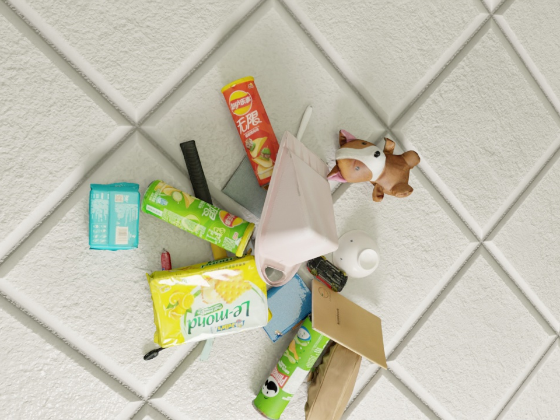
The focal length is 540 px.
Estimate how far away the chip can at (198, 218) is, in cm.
103.8
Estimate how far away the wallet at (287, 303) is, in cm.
118.3
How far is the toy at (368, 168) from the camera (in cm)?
118.0
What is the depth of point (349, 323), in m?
1.18
